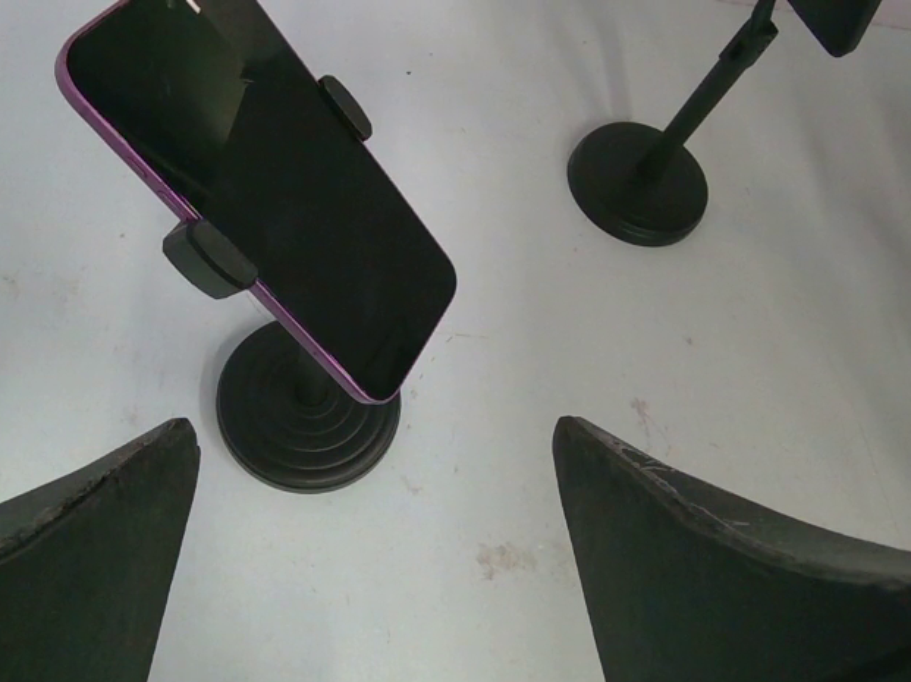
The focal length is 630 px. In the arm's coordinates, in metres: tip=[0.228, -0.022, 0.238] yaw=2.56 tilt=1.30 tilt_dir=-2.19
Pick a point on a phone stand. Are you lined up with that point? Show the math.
Phone stand: pixel (307, 439)
Where the gripper would land if lowered vertically: (319, 548)
Error right in the image ≈ -0.011 m
Error up in the image ≈ 0.060 m
Image right, in the arm's axes = (cos(yaw), sin(yaw)) = (cos(2.56), sin(2.56)) = (-0.836, 0.549)
Image up, in the arm's axes = (-sin(yaw), cos(yaw)) = (-0.549, -0.836)
Move = error right × image right + error up × image up = -0.011 × (-0.836, 0.549) + 0.060 × (-0.549, -0.836) = (-0.024, -0.056) m
Goal = tip + move = (0.228, -0.022) + (-0.024, -0.056) = (0.204, -0.078) m
Distance to move = √((-0.024)² + (-0.056)²) = 0.061 m
Lined up (within 0.02 m)? 0.061 ≥ 0.02, so no
